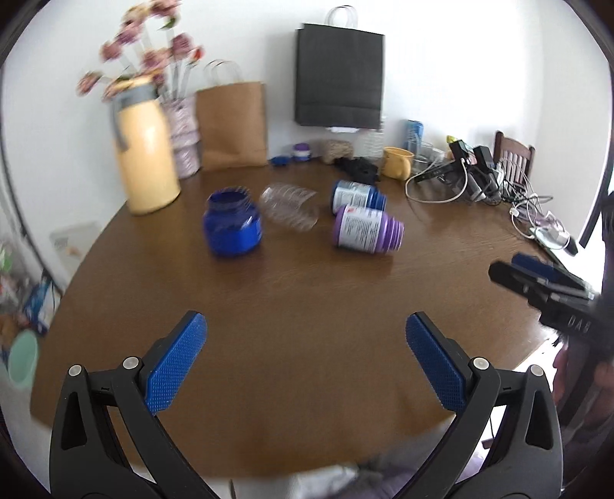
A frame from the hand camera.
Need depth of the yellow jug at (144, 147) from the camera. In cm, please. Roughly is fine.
Around 37 cm
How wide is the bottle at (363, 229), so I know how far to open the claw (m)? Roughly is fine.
Around 0.06 m
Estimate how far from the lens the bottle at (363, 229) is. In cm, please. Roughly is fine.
Around 32 cm
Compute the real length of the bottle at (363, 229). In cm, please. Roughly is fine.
Around 10 cm
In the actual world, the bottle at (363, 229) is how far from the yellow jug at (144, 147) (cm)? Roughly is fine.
Around 46 cm
